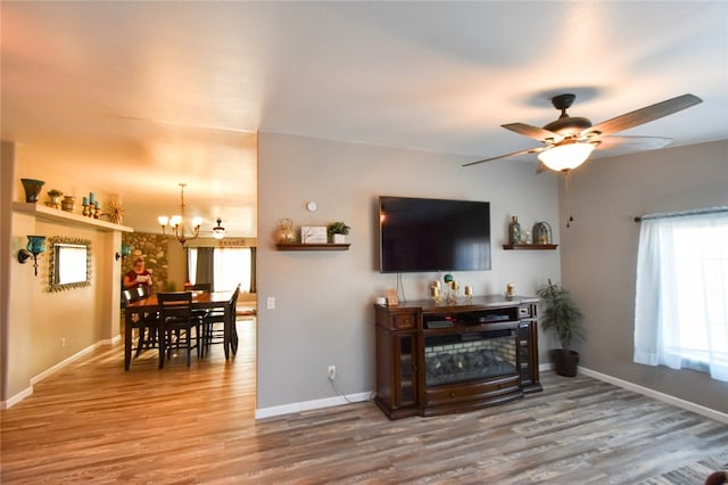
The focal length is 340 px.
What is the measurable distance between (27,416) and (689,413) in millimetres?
6288

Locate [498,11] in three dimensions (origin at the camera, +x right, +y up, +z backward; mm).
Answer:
(653, 1117, -1635)

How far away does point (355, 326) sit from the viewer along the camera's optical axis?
3502 millimetres

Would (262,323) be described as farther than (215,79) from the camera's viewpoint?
Yes

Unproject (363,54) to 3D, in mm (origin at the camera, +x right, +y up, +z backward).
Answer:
(-3, 1097, -1965)

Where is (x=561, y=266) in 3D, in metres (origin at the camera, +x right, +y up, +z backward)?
(2.63, -0.33, -4.49)

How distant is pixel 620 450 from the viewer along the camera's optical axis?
8.46 ft

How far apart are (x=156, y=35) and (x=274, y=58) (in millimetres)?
612

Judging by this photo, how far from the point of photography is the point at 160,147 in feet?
11.6

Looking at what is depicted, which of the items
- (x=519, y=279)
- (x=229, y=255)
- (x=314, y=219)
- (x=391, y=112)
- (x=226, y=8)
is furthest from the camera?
(x=229, y=255)

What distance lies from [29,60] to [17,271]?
2.73 m

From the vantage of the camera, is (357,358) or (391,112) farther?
(357,358)

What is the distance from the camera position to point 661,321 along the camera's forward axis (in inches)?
135

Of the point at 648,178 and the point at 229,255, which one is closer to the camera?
the point at 648,178

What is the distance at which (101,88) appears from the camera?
2338 millimetres

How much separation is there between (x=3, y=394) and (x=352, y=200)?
4054 mm

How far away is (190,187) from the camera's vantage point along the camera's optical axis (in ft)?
17.2

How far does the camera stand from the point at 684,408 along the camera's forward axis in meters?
3.26

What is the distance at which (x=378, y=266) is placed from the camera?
3.61 m

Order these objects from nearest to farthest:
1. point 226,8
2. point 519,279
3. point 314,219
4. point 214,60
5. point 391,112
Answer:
point 226,8
point 214,60
point 391,112
point 314,219
point 519,279

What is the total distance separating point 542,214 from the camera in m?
4.44

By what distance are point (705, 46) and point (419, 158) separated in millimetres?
2328

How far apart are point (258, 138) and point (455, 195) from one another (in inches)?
88.9
